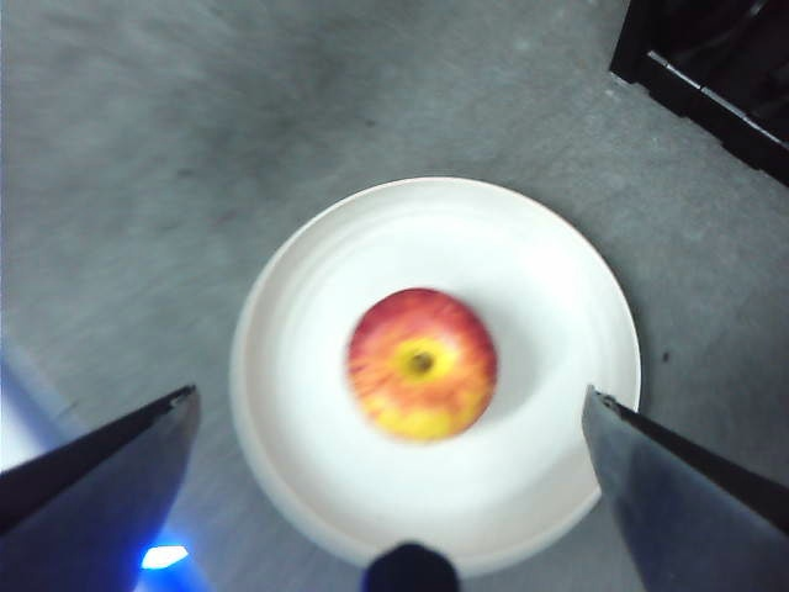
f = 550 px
(1) What distance is the cream yellow plate at pixel (543, 284) from the camera at? (in meters)
Solution: 0.292 m
(2) Can you estimate how wide the cream yellow plate at pixel (543, 284) actually is? (in meters)
Solution: 0.203 m
